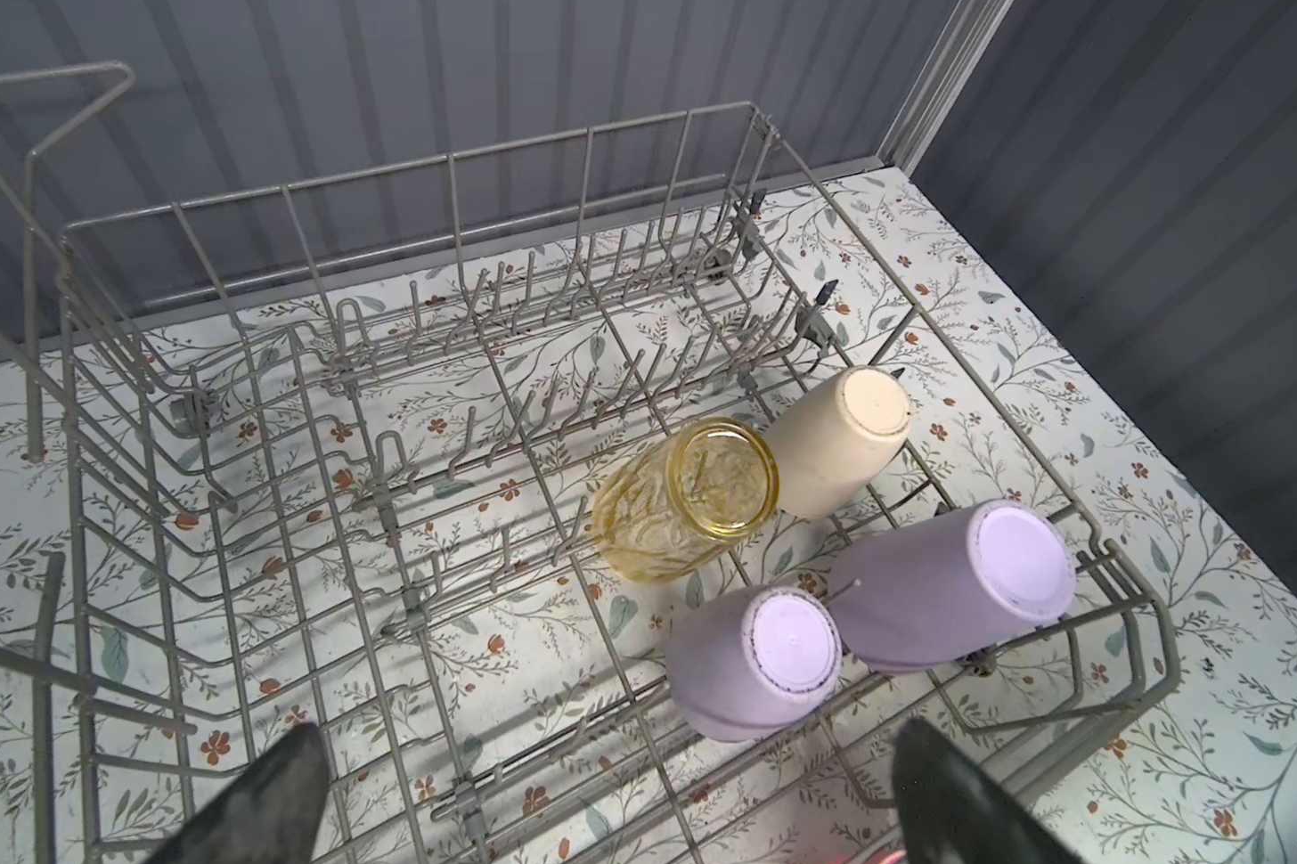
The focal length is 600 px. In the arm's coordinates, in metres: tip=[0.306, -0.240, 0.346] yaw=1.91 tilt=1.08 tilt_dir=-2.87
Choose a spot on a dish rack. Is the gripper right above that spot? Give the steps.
Dish rack: pixel (314, 562)
Spot straight below the gripper: (542, 836)
Error right in the picture ~ -0.171 m
Error up in the picture ~ 0.156 m
Picture right, in the arm's axes = (cos(yaw), sin(yaw)) = (cos(1.91), sin(1.91)) = (-0.333, 0.943)
Picture up, in the arm's axes = (-sin(yaw), cos(yaw)) = (-0.943, -0.333)
Move = error right * picture right + error up * picture up = -0.171 * (-0.333, 0.943) + 0.156 * (-0.943, -0.333) = (-0.090, -0.213) m
Goal = tip + move = (0.306, -0.240) + (-0.090, -0.213) = (0.216, -0.453) m
Distance to move = sqrt((-0.090)**2 + (-0.213)**2) = 0.231 m
Lined up (within 0.02 m)? 0.231 >= 0.02, so no
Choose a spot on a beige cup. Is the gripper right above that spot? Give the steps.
Beige cup: pixel (836, 436)
Spot straight below the gripper: (542, 836)
Error right in the picture ~ 0.172 m
Error up in the picture ~ 0.192 m
Picture right, in the arm's axes = (cos(yaw), sin(yaw)) = (cos(1.91), sin(1.91)) = (-0.333, 0.943)
Picture up, in the arm's axes = (-sin(yaw), cos(yaw)) = (-0.943, -0.333)
Move = error right * picture right + error up * picture up = 0.172 * (-0.333, 0.943) + 0.192 * (-0.943, -0.333) = (-0.238, 0.098) m
Goal = tip + move = (0.306, -0.240) + (-0.238, 0.098) = (0.068, -0.142) m
Distance to move = sqrt((-0.238)**2 + 0.098**2) = 0.257 m
Lined up (within 0.02 m)? 0.257 >= 0.02, so no
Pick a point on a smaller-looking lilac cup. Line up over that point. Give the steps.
Smaller-looking lilac cup: pixel (754, 651)
Spot straight below the gripper: (542, 836)
Error right in the picture ~ 0.095 m
Error up in the picture ~ 0.065 m
Picture right, in the arm's axes = (cos(yaw), sin(yaw)) = (cos(1.91), sin(1.91)) = (-0.333, 0.943)
Picture up, in the arm's axes = (-sin(yaw), cos(yaw)) = (-0.943, -0.333)
Move = error right * picture right + error up * picture up = 0.095 * (-0.333, 0.943) + 0.065 * (-0.943, -0.333) = (-0.093, 0.068) m
Goal = tip + move = (0.306, -0.240) + (-0.093, 0.068) = (0.213, -0.172) m
Distance to move = sqrt((-0.093)**2 + 0.068**2) = 0.115 m
Lined up before the move (within 0.02 m)? 0.115 >= 0.02, so no
